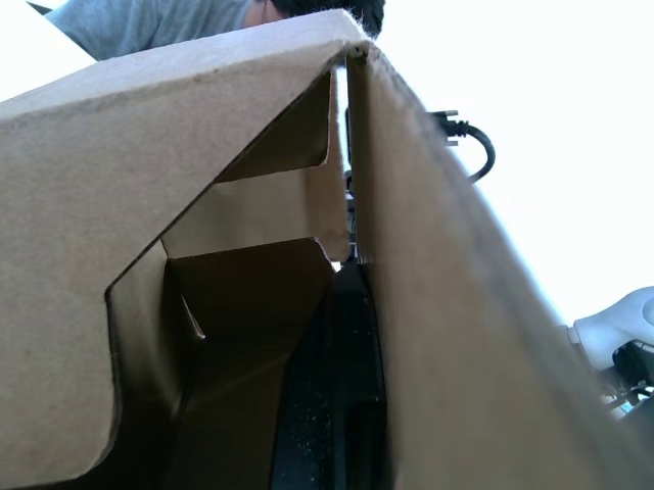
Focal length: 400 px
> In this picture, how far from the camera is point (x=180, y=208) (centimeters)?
4.8
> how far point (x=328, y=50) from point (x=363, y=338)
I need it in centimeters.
4.2
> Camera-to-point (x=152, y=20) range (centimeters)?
76.8
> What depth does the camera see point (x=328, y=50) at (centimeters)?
5.1
